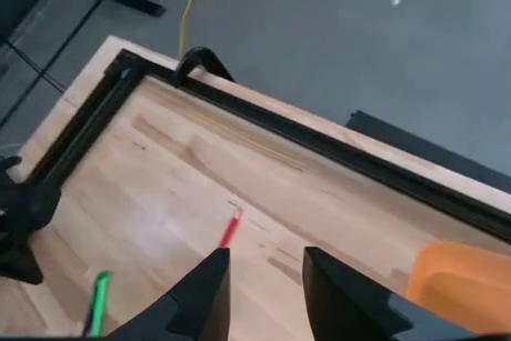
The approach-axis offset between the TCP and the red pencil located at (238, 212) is 13.0 in.
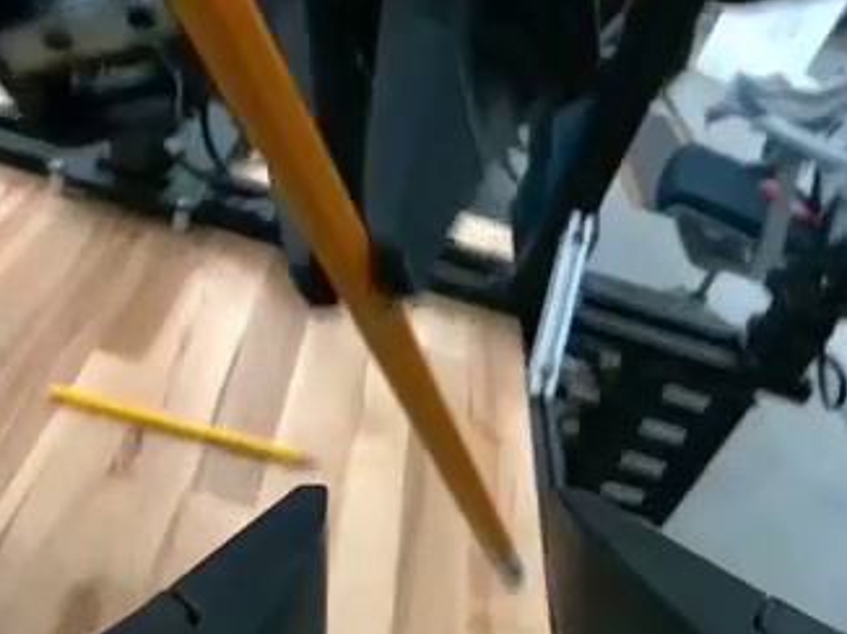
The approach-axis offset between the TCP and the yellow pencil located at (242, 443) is 15.4 in.
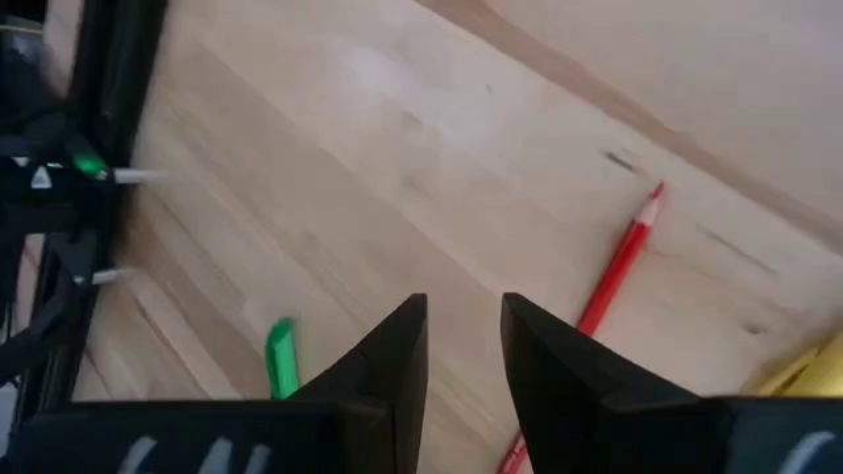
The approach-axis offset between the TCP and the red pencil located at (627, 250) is 2.1 in.
